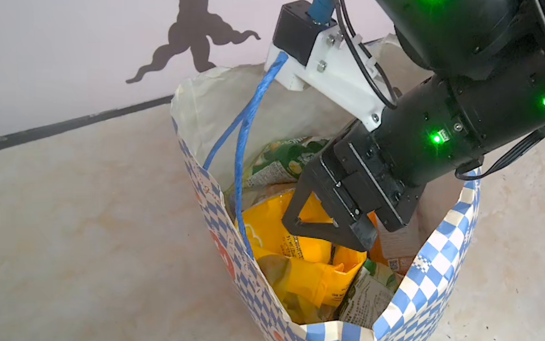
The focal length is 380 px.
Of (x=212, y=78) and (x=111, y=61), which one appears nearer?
(x=212, y=78)

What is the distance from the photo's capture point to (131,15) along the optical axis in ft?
2.17

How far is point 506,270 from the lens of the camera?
1.677ft

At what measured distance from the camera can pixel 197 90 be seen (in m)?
0.36

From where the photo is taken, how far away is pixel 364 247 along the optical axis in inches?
9.63

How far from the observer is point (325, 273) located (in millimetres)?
273

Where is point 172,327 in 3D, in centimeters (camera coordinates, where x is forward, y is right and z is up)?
(47.6, -11.4, -17.7)

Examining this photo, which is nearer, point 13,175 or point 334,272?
point 334,272

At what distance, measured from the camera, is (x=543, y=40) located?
163mm

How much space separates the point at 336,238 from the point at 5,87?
592mm

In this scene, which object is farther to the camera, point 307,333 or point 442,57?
point 307,333

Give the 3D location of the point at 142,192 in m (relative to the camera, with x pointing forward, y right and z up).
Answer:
(0.601, -0.181, -0.032)

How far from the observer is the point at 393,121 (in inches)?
9.22

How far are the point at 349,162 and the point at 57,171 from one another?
1.730ft

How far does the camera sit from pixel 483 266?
517mm

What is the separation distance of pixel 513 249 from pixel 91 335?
0.59m

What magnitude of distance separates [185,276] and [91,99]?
360 millimetres

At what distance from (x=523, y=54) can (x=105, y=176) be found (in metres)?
0.58

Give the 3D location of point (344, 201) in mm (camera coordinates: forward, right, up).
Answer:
(238, 47, -18)

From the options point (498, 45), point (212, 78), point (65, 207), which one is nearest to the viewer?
point (498, 45)

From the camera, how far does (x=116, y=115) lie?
2.358 feet

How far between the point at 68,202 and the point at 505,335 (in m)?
0.63

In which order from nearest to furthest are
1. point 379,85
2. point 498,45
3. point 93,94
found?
1. point 498,45
2. point 379,85
3. point 93,94
